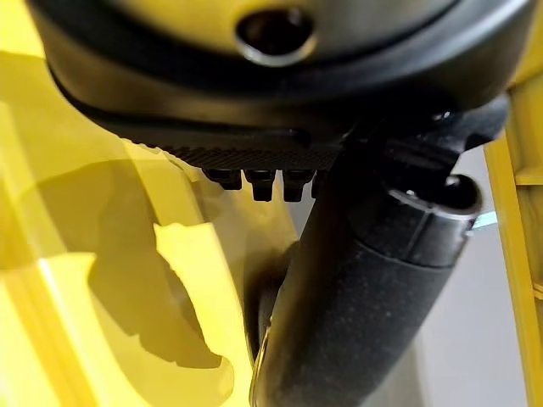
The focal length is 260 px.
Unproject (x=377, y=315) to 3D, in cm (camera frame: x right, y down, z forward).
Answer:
(2.3, 2.5, 6.4)

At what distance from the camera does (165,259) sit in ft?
0.377

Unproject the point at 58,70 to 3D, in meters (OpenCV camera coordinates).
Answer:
(-0.044, -0.028, 0.050)

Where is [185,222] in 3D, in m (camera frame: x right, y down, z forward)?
(-0.051, 0.004, 0.133)

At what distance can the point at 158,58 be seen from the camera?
44mm

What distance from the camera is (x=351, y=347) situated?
0.069 m

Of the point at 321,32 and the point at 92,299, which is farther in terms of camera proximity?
the point at 92,299

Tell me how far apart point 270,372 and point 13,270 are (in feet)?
0.264

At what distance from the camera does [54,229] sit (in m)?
0.079

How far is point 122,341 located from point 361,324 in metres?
0.081

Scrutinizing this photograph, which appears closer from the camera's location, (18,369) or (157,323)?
(18,369)

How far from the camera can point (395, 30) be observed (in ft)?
0.136

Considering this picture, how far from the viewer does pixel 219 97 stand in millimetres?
48

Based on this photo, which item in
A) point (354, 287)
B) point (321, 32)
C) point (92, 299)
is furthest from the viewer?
point (92, 299)

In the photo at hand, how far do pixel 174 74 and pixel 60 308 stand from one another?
77mm

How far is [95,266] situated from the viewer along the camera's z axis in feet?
0.287

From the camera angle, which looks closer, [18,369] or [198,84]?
[198,84]

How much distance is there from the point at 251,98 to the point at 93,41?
27 mm

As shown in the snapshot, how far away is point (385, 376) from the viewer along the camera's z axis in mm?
73

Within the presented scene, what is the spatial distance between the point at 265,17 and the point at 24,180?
84 mm

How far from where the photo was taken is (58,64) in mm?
48

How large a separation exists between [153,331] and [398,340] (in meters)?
0.088

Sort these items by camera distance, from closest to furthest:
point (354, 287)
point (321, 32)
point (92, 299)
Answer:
point (321, 32), point (354, 287), point (92, 299)
